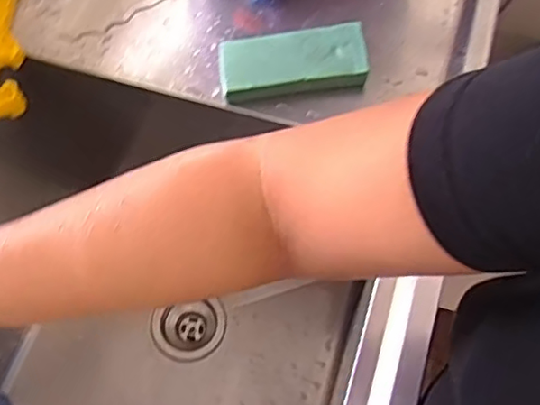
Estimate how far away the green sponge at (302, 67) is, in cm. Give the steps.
Opposite edges: (219, 72), (367, 52)
Actual size ≈ 16.0 cm
Size in pixels = sqrt((367 - 219)^2 + (72 - 52)^2) = 149 px
Focal length ≈ 590 px
Depth = focal length * actual size / size in pixels = 590 * 16.0 / 149 = 63.4 cm
